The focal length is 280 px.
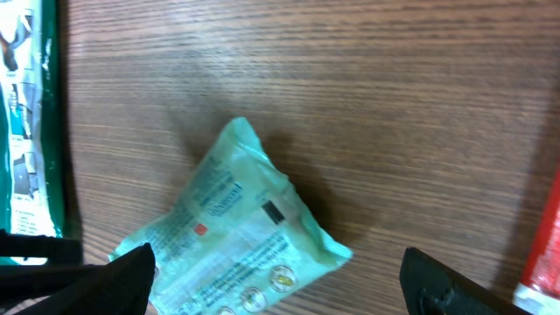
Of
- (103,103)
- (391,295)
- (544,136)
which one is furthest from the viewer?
(103,103)

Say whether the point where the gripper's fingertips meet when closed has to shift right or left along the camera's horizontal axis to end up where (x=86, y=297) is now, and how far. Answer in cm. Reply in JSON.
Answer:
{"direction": "left", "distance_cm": 4.2}

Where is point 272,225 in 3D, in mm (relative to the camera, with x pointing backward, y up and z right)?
(-123, -30, -2)

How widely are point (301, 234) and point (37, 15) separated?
0.221 metres

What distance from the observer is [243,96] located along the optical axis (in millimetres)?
149

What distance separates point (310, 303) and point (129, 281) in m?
0.099

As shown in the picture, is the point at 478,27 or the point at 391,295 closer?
the point at 478,27

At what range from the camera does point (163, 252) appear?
0.479 feet

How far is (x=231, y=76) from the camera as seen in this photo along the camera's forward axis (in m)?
0.150

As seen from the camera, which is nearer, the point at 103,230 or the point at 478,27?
the point at 478,27

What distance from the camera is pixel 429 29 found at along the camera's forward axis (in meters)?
0.114

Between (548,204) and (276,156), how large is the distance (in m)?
0.109

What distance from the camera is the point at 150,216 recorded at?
184 mm

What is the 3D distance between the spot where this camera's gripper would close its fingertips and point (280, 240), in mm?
27

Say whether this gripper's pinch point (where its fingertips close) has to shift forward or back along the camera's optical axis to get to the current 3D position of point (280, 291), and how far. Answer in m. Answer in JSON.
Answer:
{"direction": "forward", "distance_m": 0.032}

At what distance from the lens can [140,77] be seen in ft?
0.573

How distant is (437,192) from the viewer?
0.390 feet

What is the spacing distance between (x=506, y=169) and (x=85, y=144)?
24.4cm

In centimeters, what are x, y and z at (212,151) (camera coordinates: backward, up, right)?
(-13.5, 0.2, -3.1)

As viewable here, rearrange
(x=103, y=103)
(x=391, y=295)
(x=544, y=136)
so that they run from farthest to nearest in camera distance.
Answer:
(x=103, y=103), (x=391, y=295), (x=544, y=136)

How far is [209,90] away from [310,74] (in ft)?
0.188

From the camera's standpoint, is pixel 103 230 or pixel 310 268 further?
pixel 103 230

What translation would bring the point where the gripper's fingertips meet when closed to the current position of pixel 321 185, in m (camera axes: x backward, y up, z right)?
(-0.043, 0.021, 0.022)

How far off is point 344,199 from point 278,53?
0.077m

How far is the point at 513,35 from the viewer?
10.4 centimetres

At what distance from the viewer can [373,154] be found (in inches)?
5.01

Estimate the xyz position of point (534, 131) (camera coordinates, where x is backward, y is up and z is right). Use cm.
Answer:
(-10.5, 0.9, 9.6)
